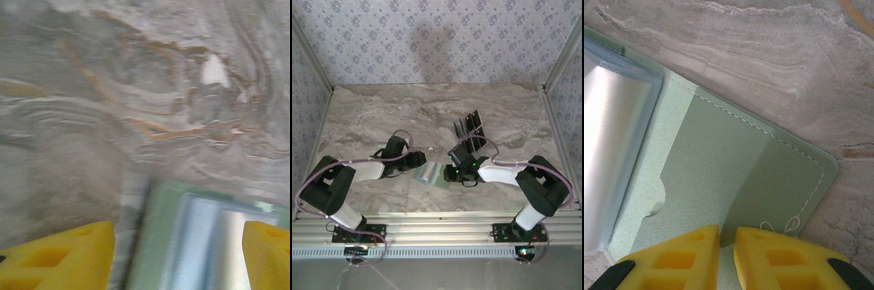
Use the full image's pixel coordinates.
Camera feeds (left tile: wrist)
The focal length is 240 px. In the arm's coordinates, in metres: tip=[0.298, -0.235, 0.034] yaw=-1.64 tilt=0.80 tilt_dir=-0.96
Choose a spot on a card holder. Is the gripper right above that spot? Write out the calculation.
Card holder: at (160, 241)
Going straight down, the gripper lands at: (150, 222)
Error right in the image ≈ 0.006 m
Error up in the image ≈ -0.011 m
Image right, in the arm's axes = (cos(yaw), sin(yaw)) = (cos(-1.64), sin(-1.64)) = (-0.069, -0.998)
Image up, in the arm's axes = (-sin(yaw), cos(yaw)) = (0.998, -0.069)
Move = error right × image right + error up × image up = 0.006 × (-0.069, -0.998) + (-0.011) × (0.998, -0.069) = (-0.011, -0.005) m
Goal = tip + move = (0.298, -0.235) + (-0.011, -0.005) = (0.287, -0.240) m
Length of the move = √((-0.011)² + (-0.005)²) = 0.012 m
Lined up (within 0.02 m)? 0.012 < 0.02, so yes
